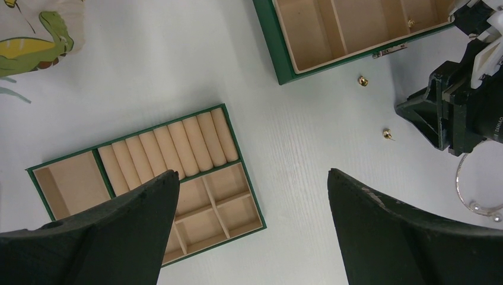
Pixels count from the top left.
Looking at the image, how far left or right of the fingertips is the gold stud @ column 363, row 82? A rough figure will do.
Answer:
About 140 mm right, I think.
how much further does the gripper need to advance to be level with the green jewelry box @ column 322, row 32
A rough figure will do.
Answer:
Around 217 mm forward.
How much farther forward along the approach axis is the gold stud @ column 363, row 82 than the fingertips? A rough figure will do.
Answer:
183 mm ahead.
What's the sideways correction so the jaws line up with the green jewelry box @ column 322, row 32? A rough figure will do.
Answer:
Best guess: 84 mm right.
